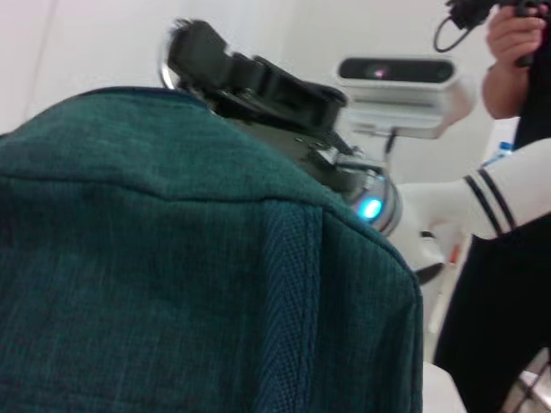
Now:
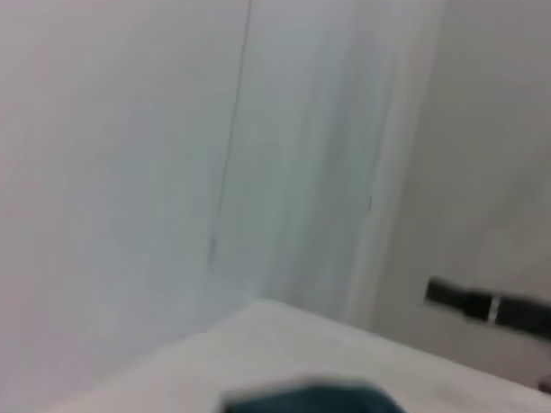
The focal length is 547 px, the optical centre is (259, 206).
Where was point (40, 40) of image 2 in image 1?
out of view
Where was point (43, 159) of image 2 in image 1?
out of view
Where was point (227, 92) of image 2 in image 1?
out of view
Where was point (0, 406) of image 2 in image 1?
out of view
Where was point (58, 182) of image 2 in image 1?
out of view
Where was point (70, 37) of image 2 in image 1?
out of view
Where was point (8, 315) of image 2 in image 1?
out of view
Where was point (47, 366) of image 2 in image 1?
out of view
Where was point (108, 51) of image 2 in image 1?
out of view
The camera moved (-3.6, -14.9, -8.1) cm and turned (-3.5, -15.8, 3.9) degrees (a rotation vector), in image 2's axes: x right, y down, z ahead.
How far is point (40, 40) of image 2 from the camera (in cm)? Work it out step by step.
Match in image 1: out of view, so can't triangulate
Depth ≈ 43.5 cm
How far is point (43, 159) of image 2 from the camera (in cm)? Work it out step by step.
Match in image 1: out of view, so can't triangulate
Depth ≈ 46.8 cm
